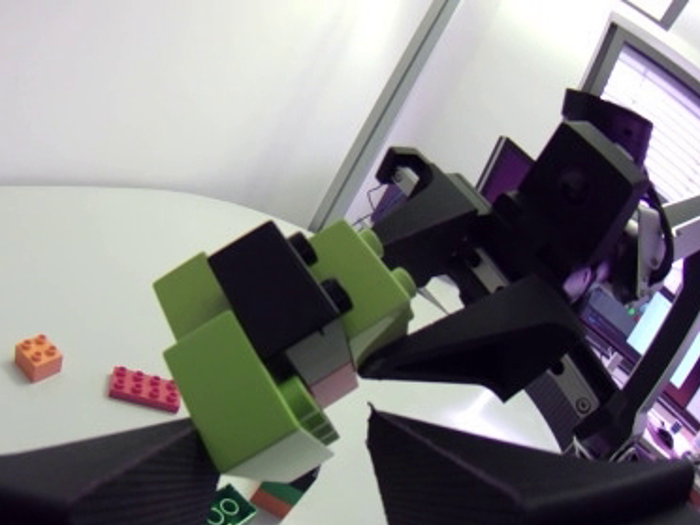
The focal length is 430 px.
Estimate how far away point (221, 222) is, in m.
0.850
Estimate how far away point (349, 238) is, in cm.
11.0
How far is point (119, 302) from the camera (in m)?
0.458
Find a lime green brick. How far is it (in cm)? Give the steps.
Position in the image: (247, 411)
Opposite edges: (209, 320), (271, 442)
Apparent size = √((271 - 209)² + (442 - 320)²) = 137 px
Physical size ≈ 2.9 cm
Distance = focal length × physical size / apparent size = 430 × 2.9 / 137 = 9.1 cm
